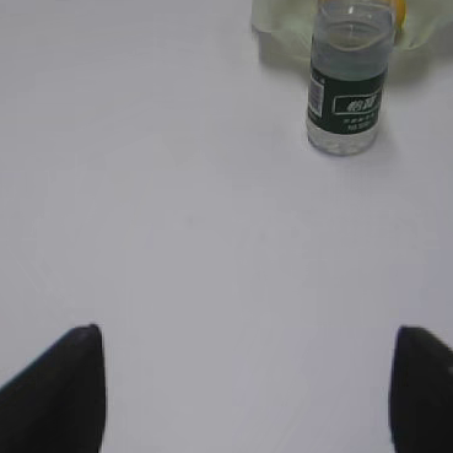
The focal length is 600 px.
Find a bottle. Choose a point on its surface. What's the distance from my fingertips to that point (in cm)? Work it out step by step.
Where the fingertips would meet: pixel (243, 366), depth ≈ 12.0 cm
Bottle: pixel (356, 15), depth ≈ 41.4 cm
Ahead = object depth - fingertip depth = 41.4 - 12.0 = 29.4 cm
Right of the fingertips ≈ 8.3 cm
Down from the fingertips ≈ -16.3 cm
Straight-line distance = sqrt(ahead^2 + right^2 + down^2) = sqrt(29.4^2 + 8.3^2 + (-16.3)^2) = 34.6 cm
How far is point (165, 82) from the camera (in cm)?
57.5
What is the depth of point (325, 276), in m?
0.417
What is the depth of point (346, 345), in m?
0.381
